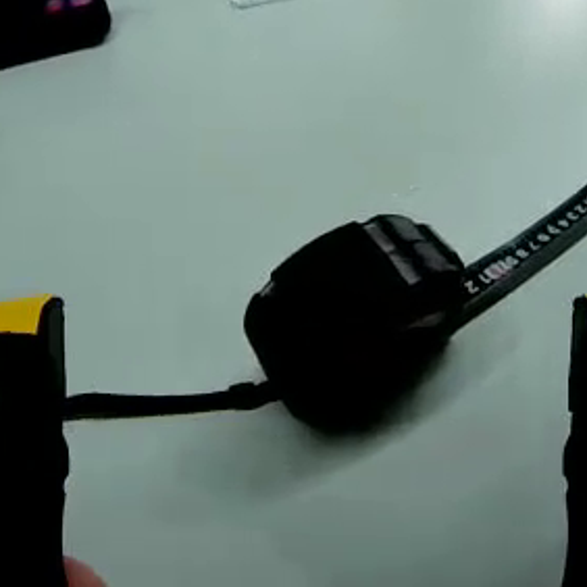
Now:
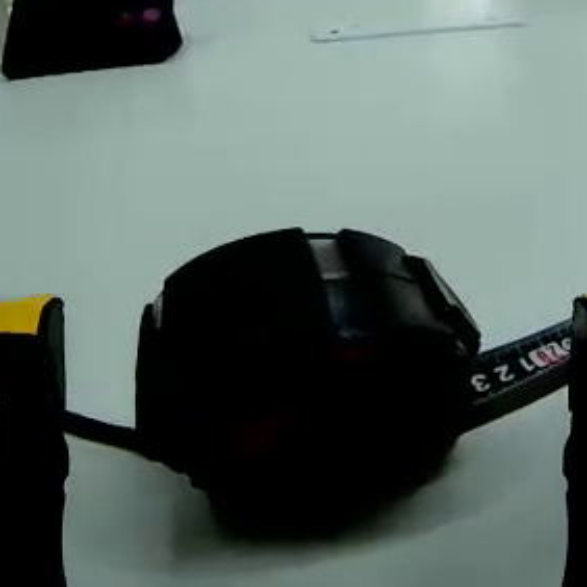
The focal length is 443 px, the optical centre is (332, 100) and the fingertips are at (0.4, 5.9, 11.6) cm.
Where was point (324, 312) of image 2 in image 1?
[395, 273]
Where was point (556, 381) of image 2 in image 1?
[509, 287]
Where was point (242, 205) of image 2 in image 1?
[208, 181]
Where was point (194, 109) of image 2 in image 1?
[137, 91]
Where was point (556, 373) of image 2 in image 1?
[507, 282]
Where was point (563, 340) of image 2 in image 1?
[506, 258]
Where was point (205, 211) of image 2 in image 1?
[174, 191]
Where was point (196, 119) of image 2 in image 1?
[141, 102]
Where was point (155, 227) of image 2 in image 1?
[132, 214]
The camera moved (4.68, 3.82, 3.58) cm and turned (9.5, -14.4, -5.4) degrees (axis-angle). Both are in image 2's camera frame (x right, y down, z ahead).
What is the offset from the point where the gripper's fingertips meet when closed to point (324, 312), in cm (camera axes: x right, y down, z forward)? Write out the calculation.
Match in image 1: (395, 273)
Lens distortion: significant, but it mostly cancels in the depth
Without the rotation = (395, 273) rotated by (-9.5, 14.4, 5.4) degrees = (503, 393)
Shift in x = 503 - 324 = 179 px
Pixels from centre = 503 - 332 = 171 px
Depth = (focal length · move right - pixels from centre · move ahead) / shift = (443 · 4.68 - 171 · 3.58) / 179 = (2073.24 - 612.18) / 179 = 1461.06 / 179 = 8.2 cm
Right of the camera ≈ -0.2 cm
Down from the camera ≈ 4.3 cm
Offset = (right, down, depth) - fingertips = (-0.2, 4.3, 8.2) - (0.4, 5.9, 11.6) = (-0.6, -1.6, -3.4) cm
Between the fingers? maybe
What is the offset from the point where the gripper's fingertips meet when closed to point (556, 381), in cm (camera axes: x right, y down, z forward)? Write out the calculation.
Match in image 1: (509, 287)
Lens distortion: too large to triangulate
Depth by eye ≈ 12.3 cm
Right of the camera ≈ 8.3 cm
Down from the camera ≈ 10.4 cm
Offset = (right, down, depth) - fingertips = (8.3, 10.4, 12.3) - (0.4, 5.9, 11.6) = (7.9, 4.5, 0.7) cm
Between the fingers? no
